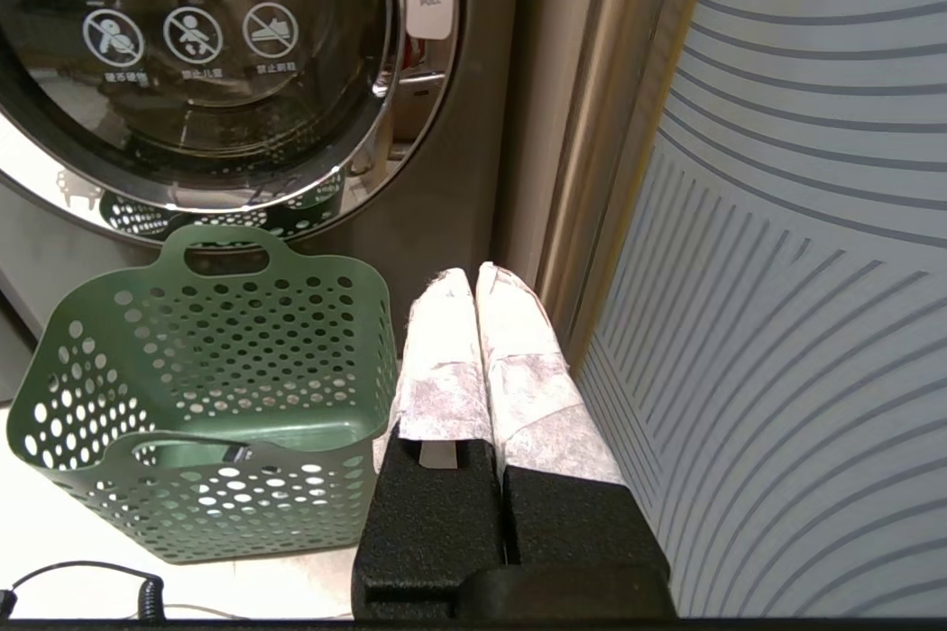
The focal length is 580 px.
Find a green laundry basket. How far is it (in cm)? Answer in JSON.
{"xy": [200, 408], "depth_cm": 85.8}
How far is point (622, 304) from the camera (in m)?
0.41
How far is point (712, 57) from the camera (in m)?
0.28
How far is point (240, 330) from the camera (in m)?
0.77
